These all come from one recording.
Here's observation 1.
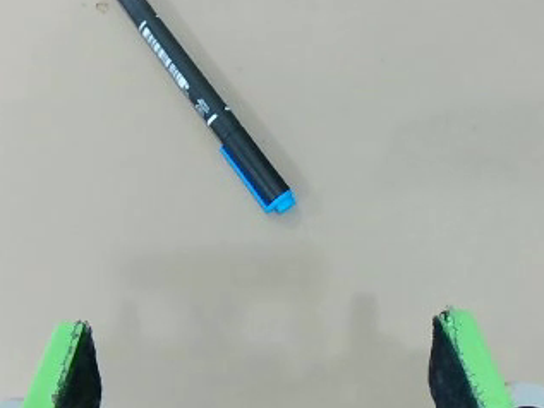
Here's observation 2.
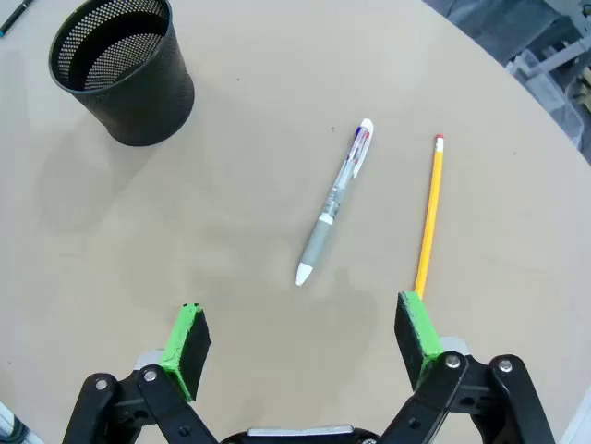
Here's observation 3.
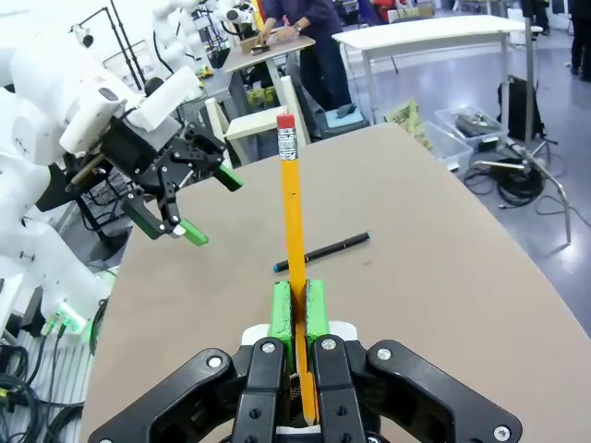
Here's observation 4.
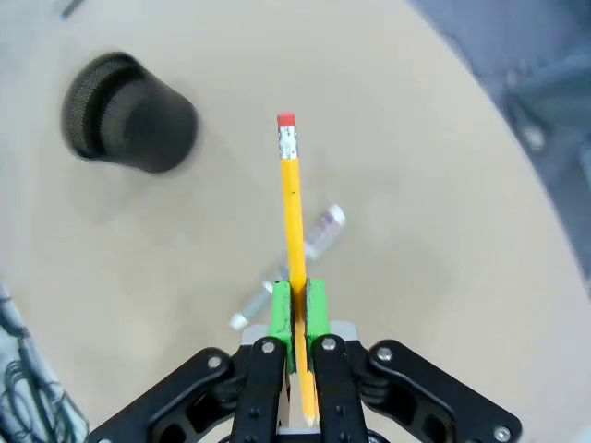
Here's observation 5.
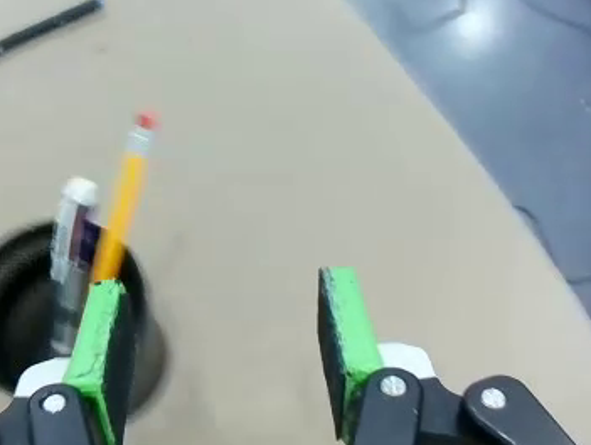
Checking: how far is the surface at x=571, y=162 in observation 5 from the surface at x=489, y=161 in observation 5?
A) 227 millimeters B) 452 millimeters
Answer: A
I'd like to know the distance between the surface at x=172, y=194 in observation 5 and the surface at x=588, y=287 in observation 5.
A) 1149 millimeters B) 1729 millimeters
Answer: A
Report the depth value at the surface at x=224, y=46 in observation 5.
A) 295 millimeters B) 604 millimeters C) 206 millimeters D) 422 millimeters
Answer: D
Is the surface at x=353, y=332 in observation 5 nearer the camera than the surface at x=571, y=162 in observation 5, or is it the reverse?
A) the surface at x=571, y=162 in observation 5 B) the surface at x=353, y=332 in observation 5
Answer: B
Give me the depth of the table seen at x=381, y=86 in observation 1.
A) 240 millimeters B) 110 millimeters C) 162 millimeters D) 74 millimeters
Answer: A
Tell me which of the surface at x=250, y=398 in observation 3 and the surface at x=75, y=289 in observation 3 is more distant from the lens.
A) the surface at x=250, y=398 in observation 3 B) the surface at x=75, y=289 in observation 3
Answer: B
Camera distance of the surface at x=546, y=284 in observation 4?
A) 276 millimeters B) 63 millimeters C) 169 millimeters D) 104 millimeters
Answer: A
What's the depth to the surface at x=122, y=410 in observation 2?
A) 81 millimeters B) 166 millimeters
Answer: A
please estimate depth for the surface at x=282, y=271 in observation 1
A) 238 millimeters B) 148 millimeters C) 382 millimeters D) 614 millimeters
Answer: A
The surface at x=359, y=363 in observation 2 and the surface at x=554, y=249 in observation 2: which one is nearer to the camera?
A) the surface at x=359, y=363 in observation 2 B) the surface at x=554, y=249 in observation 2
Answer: A
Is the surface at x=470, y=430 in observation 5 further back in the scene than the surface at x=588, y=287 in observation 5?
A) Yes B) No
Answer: B
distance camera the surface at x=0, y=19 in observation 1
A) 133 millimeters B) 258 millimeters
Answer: B
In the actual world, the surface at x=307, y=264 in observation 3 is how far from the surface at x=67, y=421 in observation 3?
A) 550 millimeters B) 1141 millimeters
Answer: A
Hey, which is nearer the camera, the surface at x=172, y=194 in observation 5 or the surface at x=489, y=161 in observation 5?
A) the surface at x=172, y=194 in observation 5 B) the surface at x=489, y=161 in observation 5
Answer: A
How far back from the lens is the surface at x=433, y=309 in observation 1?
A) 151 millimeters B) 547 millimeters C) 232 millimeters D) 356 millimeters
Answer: C
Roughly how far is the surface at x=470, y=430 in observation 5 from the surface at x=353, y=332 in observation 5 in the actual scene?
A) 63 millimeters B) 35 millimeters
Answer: B
